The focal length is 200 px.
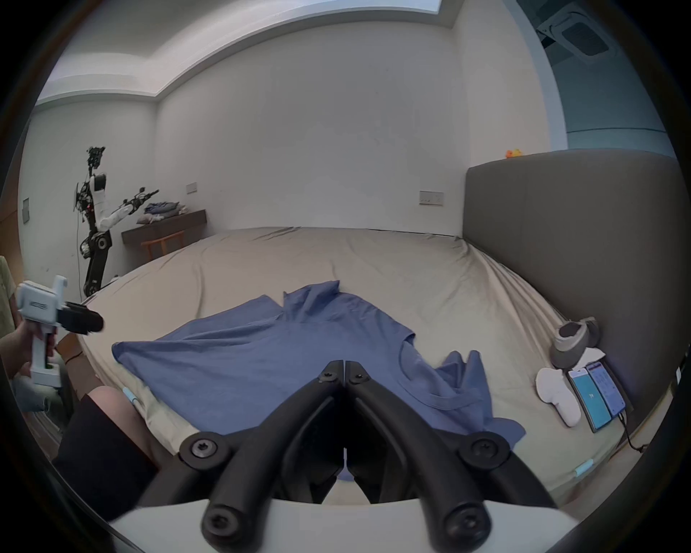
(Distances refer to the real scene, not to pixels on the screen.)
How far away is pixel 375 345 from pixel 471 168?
128.2 cm

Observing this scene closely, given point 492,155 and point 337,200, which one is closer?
point 492,155

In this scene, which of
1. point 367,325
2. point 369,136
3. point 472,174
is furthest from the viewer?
point 369,136

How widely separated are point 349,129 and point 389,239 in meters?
0.843

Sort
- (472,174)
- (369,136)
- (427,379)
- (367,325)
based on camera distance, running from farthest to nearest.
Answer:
(369,136) → (472,174) → (367,325) → (427,379)

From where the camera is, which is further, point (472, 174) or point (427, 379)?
point (472, 174)

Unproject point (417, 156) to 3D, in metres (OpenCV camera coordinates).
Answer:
(0.488, -0.818, 1.180)

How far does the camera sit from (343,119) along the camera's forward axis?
45.39 inches

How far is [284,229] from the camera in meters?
1.442

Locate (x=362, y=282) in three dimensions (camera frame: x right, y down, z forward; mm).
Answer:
(52, 19, 636)

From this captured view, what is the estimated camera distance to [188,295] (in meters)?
0.553

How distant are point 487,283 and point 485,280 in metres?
0.019

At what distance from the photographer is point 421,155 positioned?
117.0 cm

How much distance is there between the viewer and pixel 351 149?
4.069ft

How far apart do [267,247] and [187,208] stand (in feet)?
4.251

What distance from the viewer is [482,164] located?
86.9 centimetres

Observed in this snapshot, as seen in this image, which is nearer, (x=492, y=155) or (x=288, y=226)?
(x=492, y=155)

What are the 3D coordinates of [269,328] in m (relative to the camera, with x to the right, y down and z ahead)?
(-0.167, 0.113, 0.420)

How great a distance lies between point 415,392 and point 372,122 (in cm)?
150.8

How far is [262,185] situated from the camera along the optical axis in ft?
4.714

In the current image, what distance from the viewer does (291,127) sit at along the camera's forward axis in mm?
1223

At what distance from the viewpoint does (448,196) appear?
124.4cm

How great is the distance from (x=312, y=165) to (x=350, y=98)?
0.581 metres
